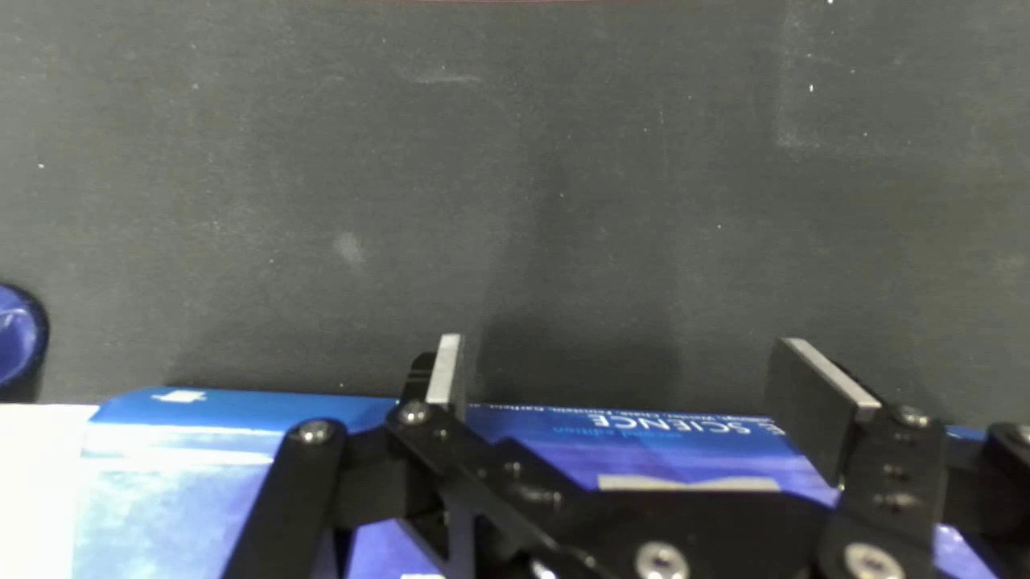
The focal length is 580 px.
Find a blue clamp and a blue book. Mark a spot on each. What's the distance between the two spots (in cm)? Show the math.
Blue clamp: pixel (17, 334), depth ≈ 16.7 cm
Blue book: pixel (660, 461), depth ≈ 15.5 cm
Difference across the image ≈ 18.3 cm
Depth difference = 16.7 - 15.5 = 1.2 cm
Straight-line distance = √(difference across the image² + depth difference²) = √(18.3² + 1.2²) = 18.3 cm
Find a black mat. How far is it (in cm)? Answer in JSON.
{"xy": [563, 201], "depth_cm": 18.7}
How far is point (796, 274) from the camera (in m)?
0.193
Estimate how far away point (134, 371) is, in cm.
17.6
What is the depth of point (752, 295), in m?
0.192
